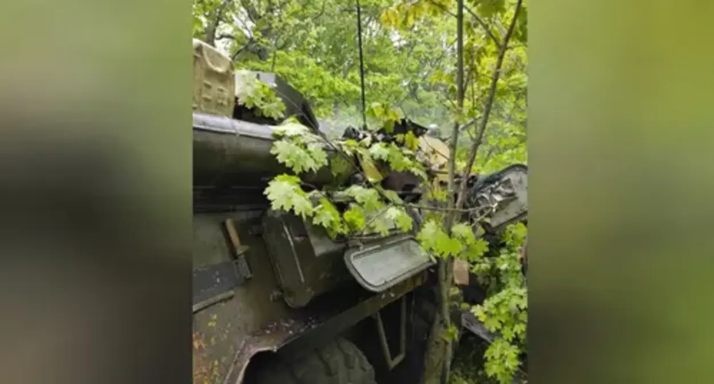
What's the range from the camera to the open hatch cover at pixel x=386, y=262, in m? 3.67 metres
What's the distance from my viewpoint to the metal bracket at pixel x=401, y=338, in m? 4.61 metres
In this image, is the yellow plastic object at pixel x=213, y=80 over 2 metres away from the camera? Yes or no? yes
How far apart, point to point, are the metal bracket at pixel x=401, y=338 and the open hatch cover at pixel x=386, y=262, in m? 1.12 metres
